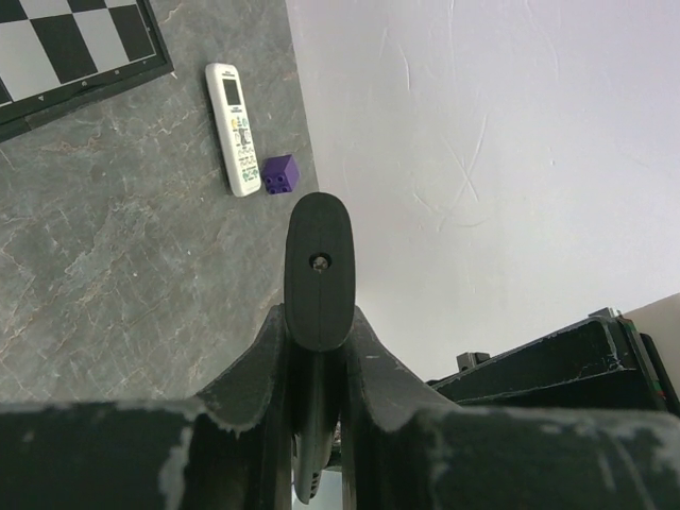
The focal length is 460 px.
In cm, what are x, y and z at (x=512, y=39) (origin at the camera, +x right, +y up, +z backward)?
(24.9, 31.2, -67.0)

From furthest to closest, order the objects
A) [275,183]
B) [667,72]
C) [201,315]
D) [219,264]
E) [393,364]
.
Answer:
[667,72]
[275,183]
[219,264]
[201,315]
[393,364]

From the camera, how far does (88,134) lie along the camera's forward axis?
0.30 metres

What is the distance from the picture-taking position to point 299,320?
94mm

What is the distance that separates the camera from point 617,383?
0.17 metres

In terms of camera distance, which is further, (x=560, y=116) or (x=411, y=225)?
(x=411, y=225)

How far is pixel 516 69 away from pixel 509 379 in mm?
620

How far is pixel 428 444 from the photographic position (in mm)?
35

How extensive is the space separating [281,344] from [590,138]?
721 mm

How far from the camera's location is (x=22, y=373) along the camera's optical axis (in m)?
0.25

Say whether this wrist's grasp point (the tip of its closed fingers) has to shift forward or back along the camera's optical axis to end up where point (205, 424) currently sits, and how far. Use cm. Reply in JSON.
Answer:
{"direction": "back", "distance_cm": 11.0}

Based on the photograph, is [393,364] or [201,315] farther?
[201,315]

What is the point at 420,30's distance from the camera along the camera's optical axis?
69.4 cm

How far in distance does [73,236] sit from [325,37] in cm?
57.0

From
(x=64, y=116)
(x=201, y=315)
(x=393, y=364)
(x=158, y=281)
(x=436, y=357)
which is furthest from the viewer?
(x=436, y=357)

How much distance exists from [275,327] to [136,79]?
28.4cm

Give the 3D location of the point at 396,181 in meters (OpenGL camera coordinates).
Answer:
(0.094, 0.124, -0.775)

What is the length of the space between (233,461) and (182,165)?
0.40m

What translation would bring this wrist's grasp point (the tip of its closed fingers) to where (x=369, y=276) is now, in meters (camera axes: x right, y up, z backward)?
(0.059, -0.021, -0.695)

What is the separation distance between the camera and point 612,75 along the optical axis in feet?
2.15

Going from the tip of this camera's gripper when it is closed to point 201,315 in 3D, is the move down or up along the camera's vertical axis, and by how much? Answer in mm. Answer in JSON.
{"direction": "down", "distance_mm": 36}

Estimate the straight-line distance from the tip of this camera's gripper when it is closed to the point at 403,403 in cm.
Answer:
7.7

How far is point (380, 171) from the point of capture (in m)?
0.78

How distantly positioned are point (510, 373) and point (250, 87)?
1.555 ft

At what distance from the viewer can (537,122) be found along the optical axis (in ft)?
2.29

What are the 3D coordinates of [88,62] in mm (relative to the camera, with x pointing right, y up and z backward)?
(-159, 122, -283)

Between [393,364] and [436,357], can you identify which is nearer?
[393,364]
